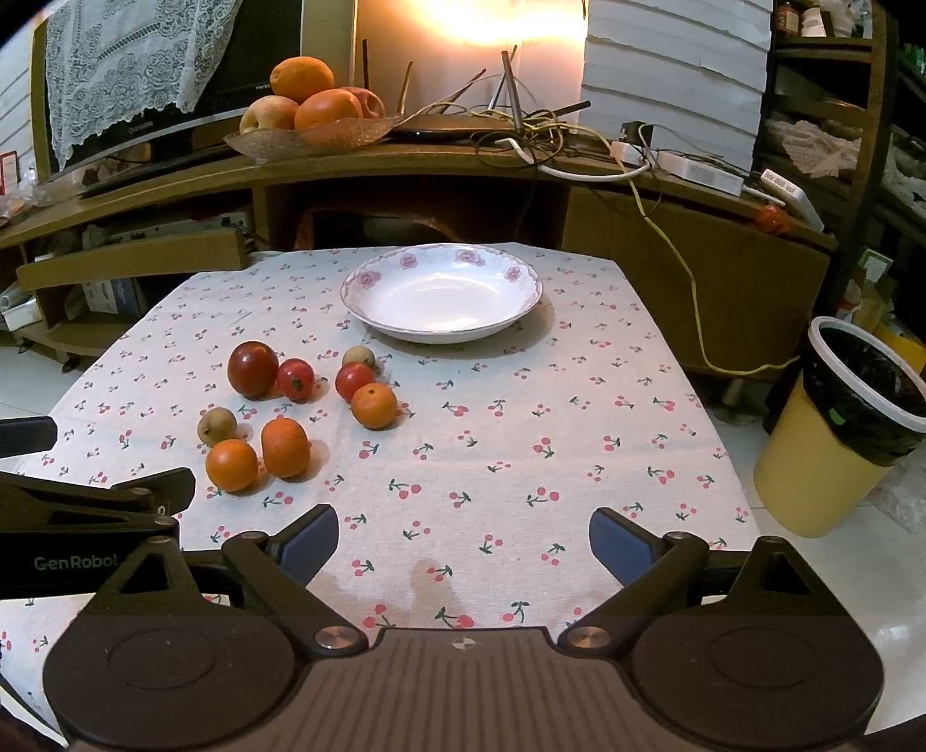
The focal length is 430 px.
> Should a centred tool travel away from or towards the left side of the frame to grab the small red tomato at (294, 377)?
towards
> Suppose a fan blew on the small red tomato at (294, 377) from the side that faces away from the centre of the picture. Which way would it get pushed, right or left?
right
